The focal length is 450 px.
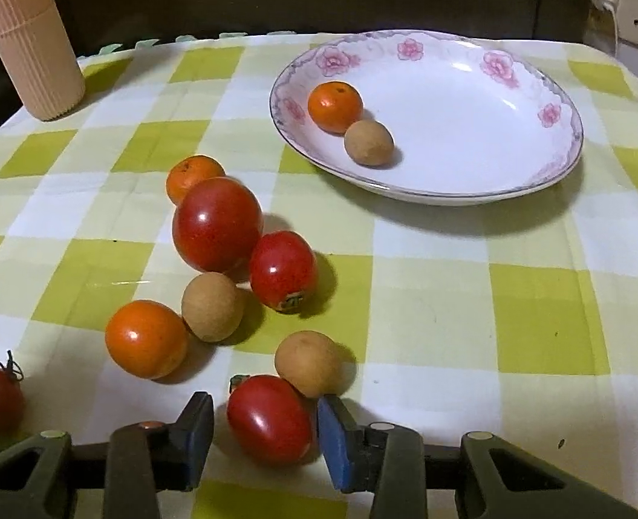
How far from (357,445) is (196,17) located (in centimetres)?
40.8

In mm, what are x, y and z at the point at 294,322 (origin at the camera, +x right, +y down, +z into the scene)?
(-11, 27, 192)

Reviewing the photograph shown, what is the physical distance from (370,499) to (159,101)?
30.5 centimetres

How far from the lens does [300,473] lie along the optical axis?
14.9cm

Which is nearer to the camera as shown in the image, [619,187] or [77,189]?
[619,187]

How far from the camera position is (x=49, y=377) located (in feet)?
0.572

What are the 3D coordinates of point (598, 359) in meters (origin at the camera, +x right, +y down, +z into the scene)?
(0.125, 0.040, 0.168)

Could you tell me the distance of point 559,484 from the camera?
0.218ft

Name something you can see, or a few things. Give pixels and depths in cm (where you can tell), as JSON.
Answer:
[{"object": "small orange fruit", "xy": [193, 177]}, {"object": "table", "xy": [531, 303], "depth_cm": 19.0}, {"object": "large shiny red tomato", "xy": [217, 224], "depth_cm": 18.7}, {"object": "small red tomato", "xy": [283, 270], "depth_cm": 18.1}, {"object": "glossy oval tomato", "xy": [271, 418], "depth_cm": 14.4}]

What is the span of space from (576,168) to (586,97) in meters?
0.093

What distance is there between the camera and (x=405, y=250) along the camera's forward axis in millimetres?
214

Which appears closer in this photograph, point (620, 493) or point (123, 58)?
point (620, 493)

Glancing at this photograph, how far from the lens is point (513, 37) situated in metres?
0.336

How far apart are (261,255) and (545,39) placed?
13.05 inches

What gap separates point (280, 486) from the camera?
14.6cm

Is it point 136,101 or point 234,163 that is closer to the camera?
point 234,163

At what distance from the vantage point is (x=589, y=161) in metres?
0.247

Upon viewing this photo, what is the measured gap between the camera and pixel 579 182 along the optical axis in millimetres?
236
